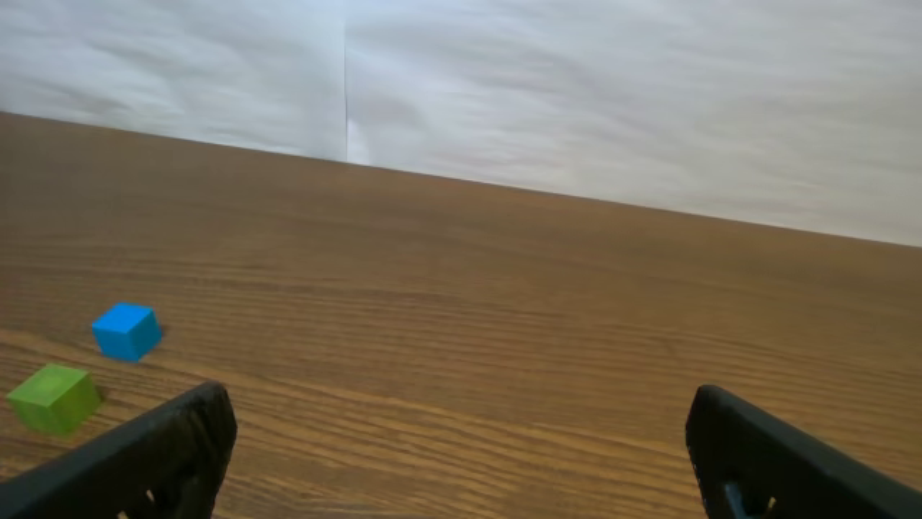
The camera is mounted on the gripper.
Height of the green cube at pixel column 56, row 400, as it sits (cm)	3
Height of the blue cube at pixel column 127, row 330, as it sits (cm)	3
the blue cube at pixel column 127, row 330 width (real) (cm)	4
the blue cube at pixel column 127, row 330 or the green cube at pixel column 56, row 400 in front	green cube
